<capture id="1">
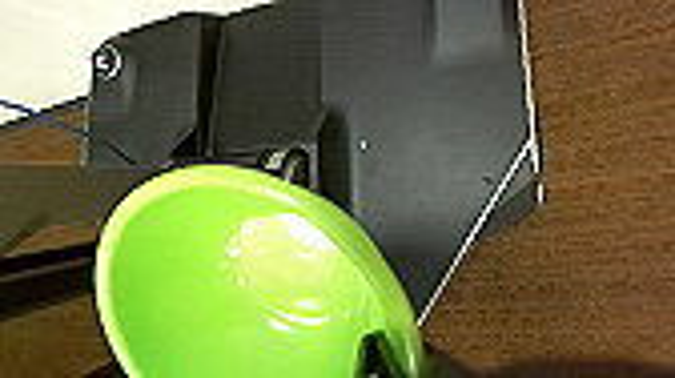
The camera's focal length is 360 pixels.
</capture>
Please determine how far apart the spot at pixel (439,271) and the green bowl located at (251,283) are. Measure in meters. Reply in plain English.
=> Straight-line distance, the spot at pixel (439,271) to the green bowl located at (251,283): 0.260 m.
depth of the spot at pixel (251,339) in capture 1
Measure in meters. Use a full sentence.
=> The image puts the spot at pixel (251,339) in capture 1 at a depth of 0.163 m.
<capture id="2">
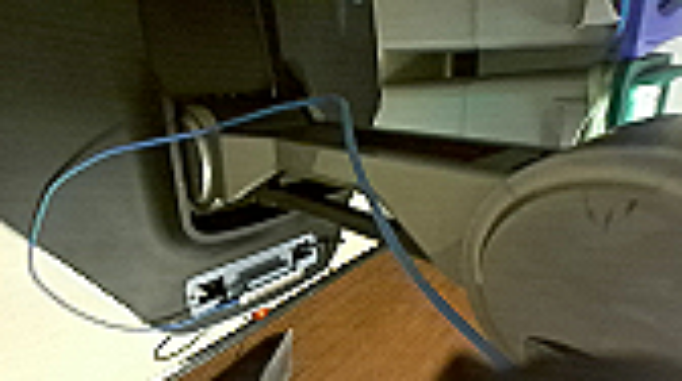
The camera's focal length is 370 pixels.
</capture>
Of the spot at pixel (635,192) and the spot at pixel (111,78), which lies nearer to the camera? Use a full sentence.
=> Comparing how far the spot at pixel (635,192) and the spot at pixel (111,78) are from the camera, the nearer is the spot at pixel (635,192).
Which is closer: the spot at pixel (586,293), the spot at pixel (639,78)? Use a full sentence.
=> From the camera's viewpoint, the closer of the spot at pixel (586,293) and the spot at pixel (639,78) is the spot at pixel (586,293).
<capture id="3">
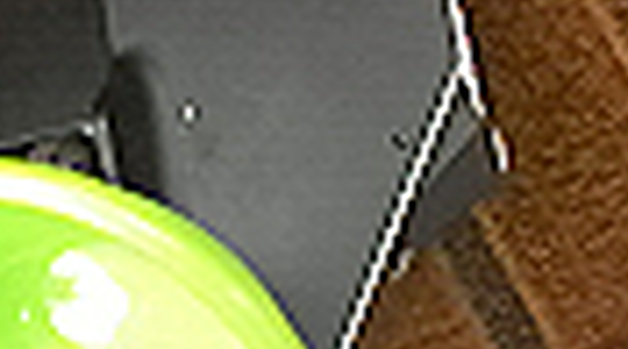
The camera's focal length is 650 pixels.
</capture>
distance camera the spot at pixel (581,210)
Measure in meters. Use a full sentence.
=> Along the camera's viewing axis, the spot at pixel (581,210) is 0.690 m out.
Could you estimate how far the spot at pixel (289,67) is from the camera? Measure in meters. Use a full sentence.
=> Along the camera's viewing axis, the spot at pixel (289,67) is 0.421 m out.
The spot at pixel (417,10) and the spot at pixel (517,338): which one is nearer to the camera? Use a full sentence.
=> Comparing how far the spot at pixel (417,10) and the spot at pixel (517,338) are from the camera, the nearer is the spot at pixel (417,10).
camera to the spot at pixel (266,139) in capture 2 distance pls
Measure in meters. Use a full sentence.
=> The spot at pixel (266,139) in capture 2 appears at a camera distance of 0.343 m.
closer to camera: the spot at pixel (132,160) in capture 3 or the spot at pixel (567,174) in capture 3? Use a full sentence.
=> Weighing the spot at pixel (132,160) in capture 3 against the spot at pixel (567,174) in capture 3 for camera distance, the nearer is the spot at pixel (132,160) in capture 3.
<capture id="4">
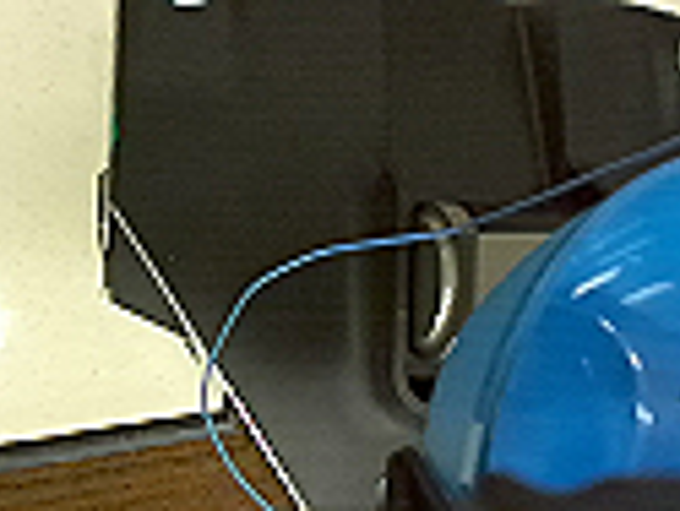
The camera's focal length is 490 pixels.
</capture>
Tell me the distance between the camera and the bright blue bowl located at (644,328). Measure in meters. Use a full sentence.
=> The camera is separated from the bright blue bowl located at (644,328) by 0.186 m.
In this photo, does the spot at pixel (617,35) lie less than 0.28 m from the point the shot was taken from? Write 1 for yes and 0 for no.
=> 0
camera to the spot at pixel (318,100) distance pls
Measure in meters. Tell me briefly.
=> The spot at pixel (318,100) sits 0.418 m from the camera.
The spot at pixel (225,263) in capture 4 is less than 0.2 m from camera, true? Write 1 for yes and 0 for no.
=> 0
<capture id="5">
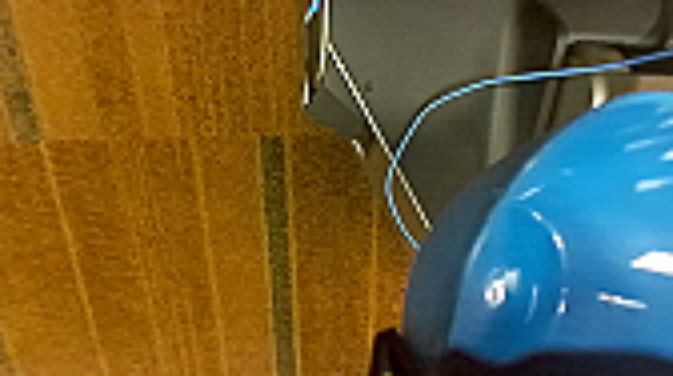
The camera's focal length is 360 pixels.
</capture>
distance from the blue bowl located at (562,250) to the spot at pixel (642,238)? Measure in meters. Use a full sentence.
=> In the real scene, the blue bowl located at (562,250) and the spot at pixel (642,238) are separated by 0.033 m, point to point.
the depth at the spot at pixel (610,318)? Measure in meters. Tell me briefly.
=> The spot at pixel (610,318) sits 0.173 m from the camera.
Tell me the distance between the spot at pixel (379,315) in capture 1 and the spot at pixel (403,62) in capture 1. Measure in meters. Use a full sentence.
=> The distance separating the spot at pixel (379,315) in capture 1 and the spot at pixel (403,62) in capture 1 is roughly 0.350 m.
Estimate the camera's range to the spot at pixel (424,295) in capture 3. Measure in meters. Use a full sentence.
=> The distance from the camera to the spot at pixel (424,295) in capture 3 comes out to 0.707 m.
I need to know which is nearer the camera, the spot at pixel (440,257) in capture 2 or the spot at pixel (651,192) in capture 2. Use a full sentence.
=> Of the two, the spot at pixel (440,257) in capture 2 and the spot at pixel (651,192) in capture 2, the one nearest the camera is the spot at pixel (651,192) in capture 2.
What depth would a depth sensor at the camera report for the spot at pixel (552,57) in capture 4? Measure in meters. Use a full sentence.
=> From the lens, the spot at pixel (552,57) in capture 4 is about 0.509 m away.
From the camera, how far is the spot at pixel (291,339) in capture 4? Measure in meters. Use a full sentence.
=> The spot at pixel (291,339) in capture 4 is at a depth of 0.379 m.
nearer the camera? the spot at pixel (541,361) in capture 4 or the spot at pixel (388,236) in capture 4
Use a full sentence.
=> When the spot at pixel (541,361) in capture 4 and the spot at pixel (388,236) in capture 4 are compared by distance to the camera, the closer is the spot at pixel (541,361) in capture 4.
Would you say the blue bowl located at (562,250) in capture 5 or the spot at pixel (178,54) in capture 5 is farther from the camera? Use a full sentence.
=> Between the blue bowl located at (562,250) in capture 5 and the spot at pixel (178,54) in capture 5, the greater distance from the camera belongs to the spot at pixel (178,54) in capture 5.
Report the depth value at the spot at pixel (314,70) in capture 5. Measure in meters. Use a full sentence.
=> Seen from the camera, the spot at pixel (314,70) in capture 5 lies at a depth of 0.392 m.
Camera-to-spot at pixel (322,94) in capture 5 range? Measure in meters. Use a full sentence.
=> The spot at pixel (322,94) in capture 5 sits 0.383 m from the camera.
